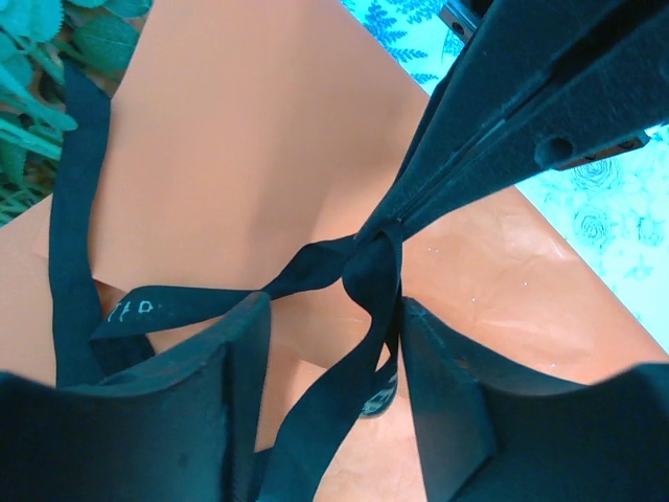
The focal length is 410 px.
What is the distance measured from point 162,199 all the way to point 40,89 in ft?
0.330

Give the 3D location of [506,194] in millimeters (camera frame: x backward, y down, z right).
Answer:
(-239, -34, 103)

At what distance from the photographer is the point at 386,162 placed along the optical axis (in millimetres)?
237

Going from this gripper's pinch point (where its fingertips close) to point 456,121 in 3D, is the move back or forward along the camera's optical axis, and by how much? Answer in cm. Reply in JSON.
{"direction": "back", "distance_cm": 3.4}

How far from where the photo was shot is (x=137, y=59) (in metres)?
0.223

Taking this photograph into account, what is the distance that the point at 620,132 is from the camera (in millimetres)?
92

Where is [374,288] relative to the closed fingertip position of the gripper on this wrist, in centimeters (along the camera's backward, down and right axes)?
(-0.2, -0.5, 1.5)

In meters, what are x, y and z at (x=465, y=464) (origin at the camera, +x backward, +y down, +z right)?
(-0.075, 0.039, 0.025)

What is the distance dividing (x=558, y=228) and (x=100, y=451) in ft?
0.954

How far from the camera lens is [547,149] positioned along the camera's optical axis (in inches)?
4.17

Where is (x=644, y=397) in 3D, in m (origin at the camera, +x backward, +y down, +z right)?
(-0.036, 0.013, 0.028)

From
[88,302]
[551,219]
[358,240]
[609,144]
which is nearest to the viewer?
[609,144]

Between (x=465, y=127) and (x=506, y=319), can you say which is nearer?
(x=465, y=127)

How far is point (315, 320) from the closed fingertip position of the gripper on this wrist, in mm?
77

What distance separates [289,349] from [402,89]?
16.3 centimetres

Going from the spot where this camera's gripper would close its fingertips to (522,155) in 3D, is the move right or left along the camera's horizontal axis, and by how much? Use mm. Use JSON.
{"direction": "right", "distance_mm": 50}

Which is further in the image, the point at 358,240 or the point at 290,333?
the point at 290,333

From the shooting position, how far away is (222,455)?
92mm

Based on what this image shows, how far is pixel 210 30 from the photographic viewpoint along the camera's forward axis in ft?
0.756

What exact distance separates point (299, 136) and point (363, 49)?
0.066m

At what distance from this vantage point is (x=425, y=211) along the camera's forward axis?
134 millimetres

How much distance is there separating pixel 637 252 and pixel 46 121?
369 millimetres

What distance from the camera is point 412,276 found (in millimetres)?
231

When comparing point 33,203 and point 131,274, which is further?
point 33,203

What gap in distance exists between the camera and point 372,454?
220 mm

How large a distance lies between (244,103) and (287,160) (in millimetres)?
41

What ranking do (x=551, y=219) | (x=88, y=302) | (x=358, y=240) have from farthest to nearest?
1. (x=551, y=219)
2. (x=88, y=302)
3. (x=358, y=240)
